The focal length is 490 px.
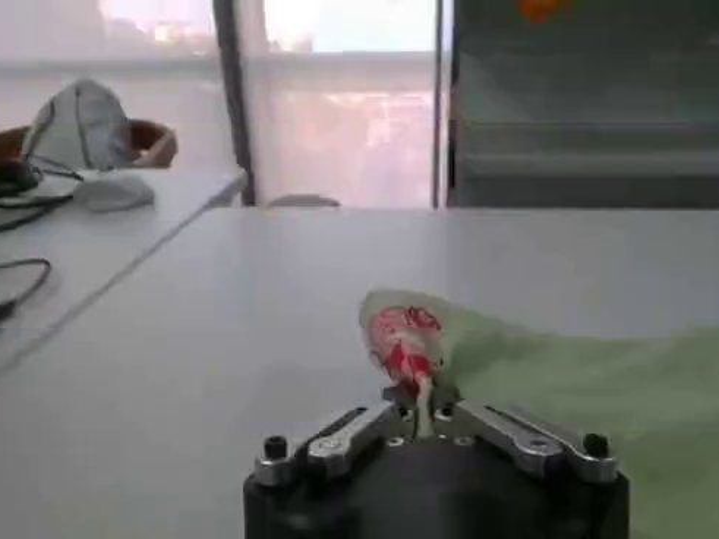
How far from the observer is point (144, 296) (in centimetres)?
42.9

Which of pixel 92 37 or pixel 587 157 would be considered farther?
pixel 92 37

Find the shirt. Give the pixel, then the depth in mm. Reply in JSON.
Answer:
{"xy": [683, 396], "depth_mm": 265}

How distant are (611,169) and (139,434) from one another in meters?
1.100

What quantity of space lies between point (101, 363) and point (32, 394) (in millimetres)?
42

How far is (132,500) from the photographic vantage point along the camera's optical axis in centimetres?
23.8

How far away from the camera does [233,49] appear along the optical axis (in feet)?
5.346

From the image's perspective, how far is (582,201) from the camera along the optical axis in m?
1.450

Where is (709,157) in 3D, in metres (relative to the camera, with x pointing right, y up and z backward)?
(0.799, 0.256, -1.047)

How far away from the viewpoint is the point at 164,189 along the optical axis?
73.4 cm

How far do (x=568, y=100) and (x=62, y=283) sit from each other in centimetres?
135.0

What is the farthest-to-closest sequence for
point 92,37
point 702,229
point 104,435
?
point 92,37, point 702,229, point 104,435

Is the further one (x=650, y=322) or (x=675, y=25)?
(x=675, y=25)

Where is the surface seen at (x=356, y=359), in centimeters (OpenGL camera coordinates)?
(-0.1, -6.2, -33.2)

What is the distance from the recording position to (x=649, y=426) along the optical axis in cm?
23.9

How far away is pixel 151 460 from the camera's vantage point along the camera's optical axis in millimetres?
260

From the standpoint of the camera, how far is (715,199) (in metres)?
1.397

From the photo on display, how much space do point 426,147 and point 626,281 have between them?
1.299m
